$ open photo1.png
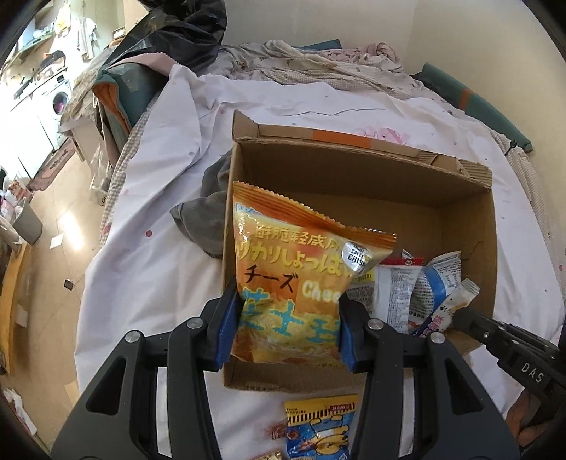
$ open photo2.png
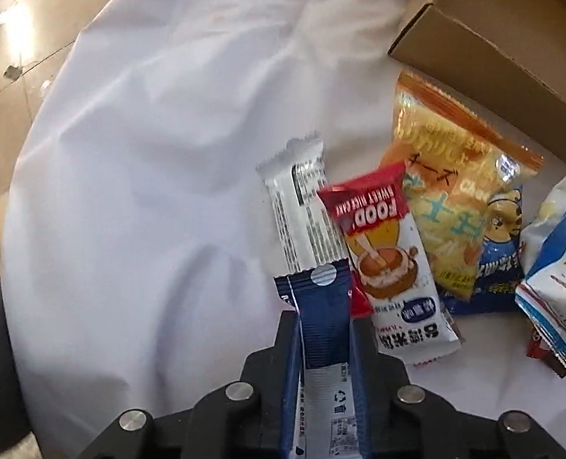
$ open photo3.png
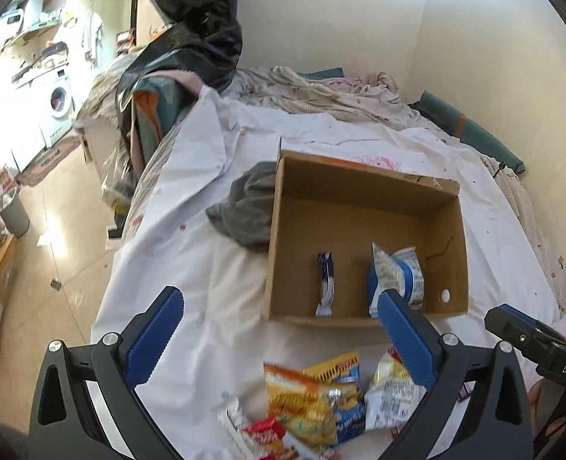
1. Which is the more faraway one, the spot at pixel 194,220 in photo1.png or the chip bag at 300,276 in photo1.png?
The spot at pixel 194,220 in photo1.png
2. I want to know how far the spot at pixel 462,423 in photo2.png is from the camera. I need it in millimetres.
64 millimeters
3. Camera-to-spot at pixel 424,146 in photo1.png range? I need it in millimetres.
441 millimeters
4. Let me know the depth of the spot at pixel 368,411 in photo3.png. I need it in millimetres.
191 millimeters
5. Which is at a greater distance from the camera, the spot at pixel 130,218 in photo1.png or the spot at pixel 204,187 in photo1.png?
The spot at pixel 204,187 in photo1.png
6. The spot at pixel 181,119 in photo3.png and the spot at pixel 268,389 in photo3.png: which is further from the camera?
The spot at pixel 181,119 in photo3.png
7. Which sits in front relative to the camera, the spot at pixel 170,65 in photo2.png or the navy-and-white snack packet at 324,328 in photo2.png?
The navy-and-white snack packet at 324,328 in photo2.png
